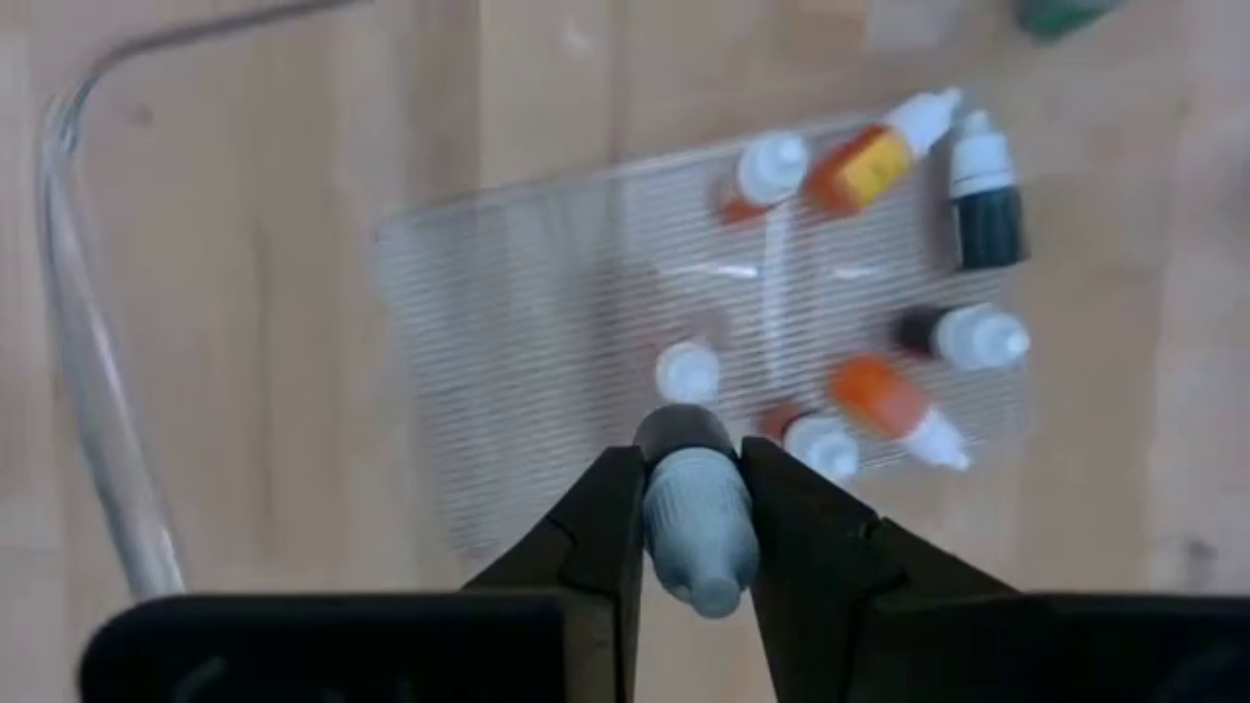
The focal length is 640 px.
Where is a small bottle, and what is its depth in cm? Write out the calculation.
Position in the image: (874, 159)
Edge pixels: (817, 205), (960, 91)
Apparent span = √((960 − 817)² + (205 − 91)²) = 183 px
Real span ≈ 5.9 cm
Distance from the camera = focal length × real span ÷ apparent span = 640 × 5.9 ÷ 183 = 20.6 cm
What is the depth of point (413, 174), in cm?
20.0
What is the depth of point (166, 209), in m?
0.198
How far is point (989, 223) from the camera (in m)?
0.194
